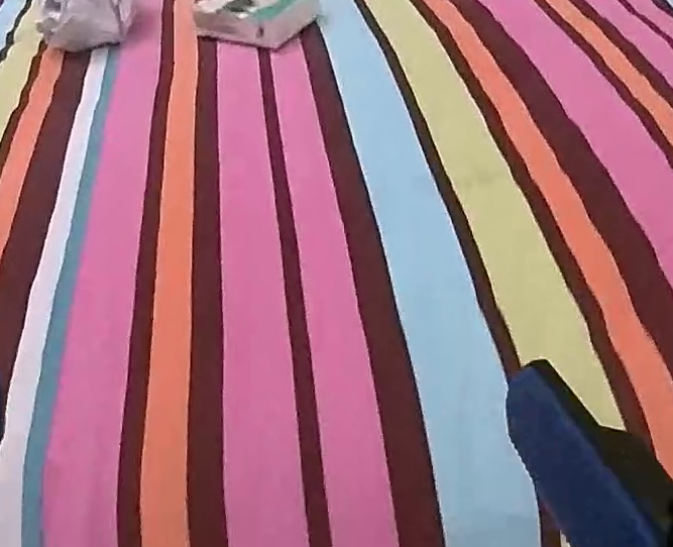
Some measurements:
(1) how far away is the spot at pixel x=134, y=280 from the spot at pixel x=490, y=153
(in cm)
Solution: 17.7
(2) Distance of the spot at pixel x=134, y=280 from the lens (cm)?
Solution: 25.7
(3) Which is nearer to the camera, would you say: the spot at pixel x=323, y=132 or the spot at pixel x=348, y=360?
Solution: spot at pixel x=348, y=360
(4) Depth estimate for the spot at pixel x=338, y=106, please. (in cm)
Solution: 32.3
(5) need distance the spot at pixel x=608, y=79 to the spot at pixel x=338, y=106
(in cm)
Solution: 16.1
